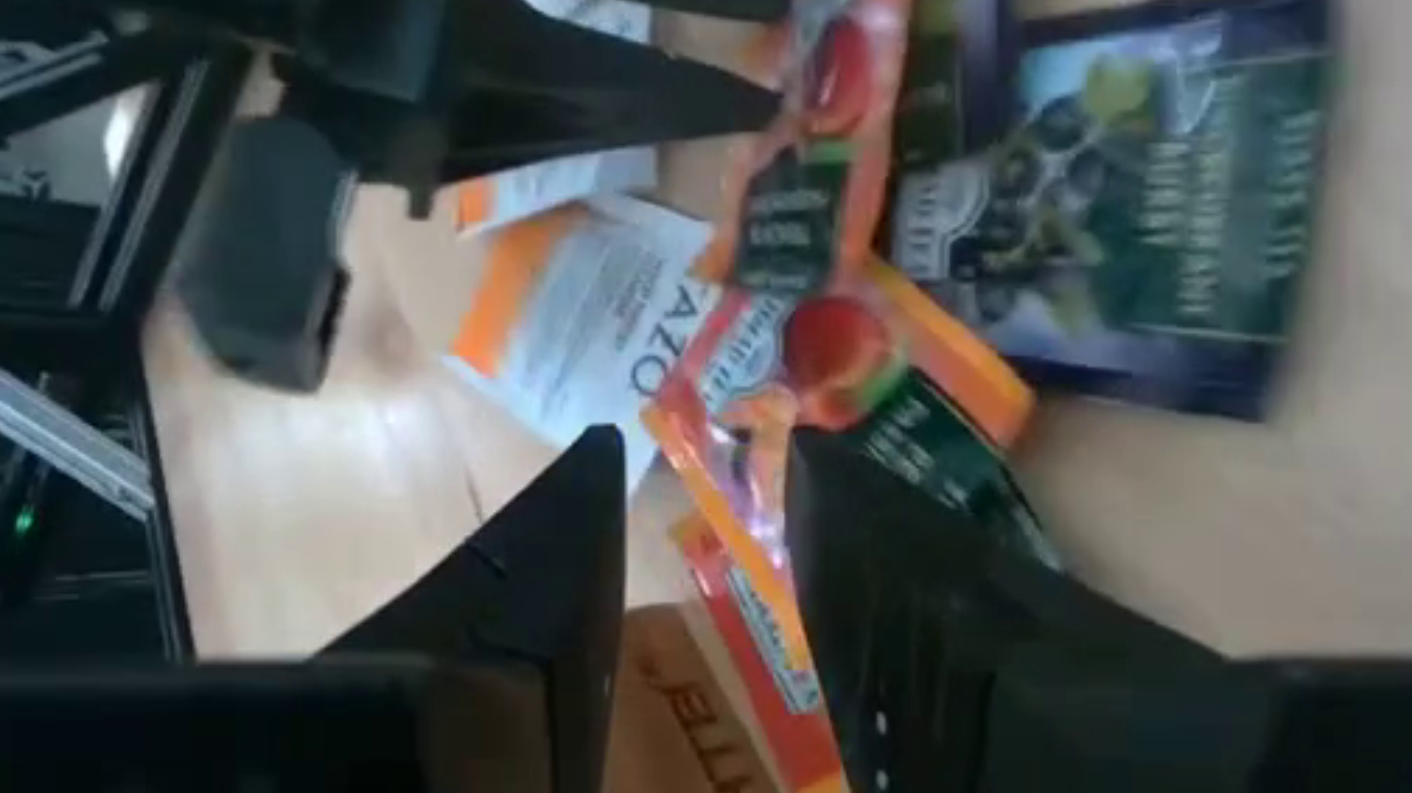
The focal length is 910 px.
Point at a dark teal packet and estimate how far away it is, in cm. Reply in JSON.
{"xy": [1108, 236], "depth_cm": 14.6}
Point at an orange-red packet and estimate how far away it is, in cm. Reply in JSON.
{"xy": [853, 362], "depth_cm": 17.6}
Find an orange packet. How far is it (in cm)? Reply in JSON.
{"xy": [780, 676], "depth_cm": 18.4}
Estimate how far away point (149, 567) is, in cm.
49.0
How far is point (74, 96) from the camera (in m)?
0.43
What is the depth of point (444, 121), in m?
0.16
